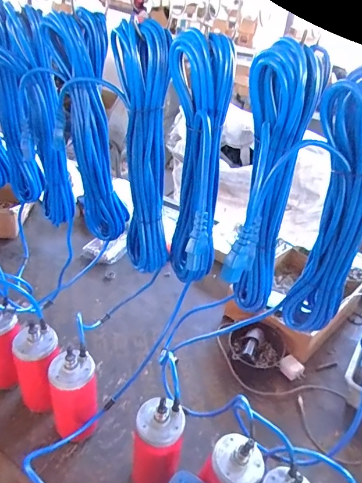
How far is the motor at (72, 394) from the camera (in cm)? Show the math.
Endpoints: (69, 347), (79, 441)
Actual size: about 16.7 cm
Size in the image = sqrt((79 - 69)^2 + (441 - 347)^2) = 95 px
Focal length: about 390 px
Distance = focal length * actual size / size in the image = 390 * 16.7 / 95 = 68.6 cm
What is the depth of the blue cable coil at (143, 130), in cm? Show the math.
Endpoints: (145, 19), (143, 272)
Actual size: about 35.7 cm
Size in the image = sqrt((145 - 143)^2 + (272 - 19)^2) = 253 px
Distance = focal length * actual size / size in the image = 390 * 35.7 / 253 = 55.0 cm
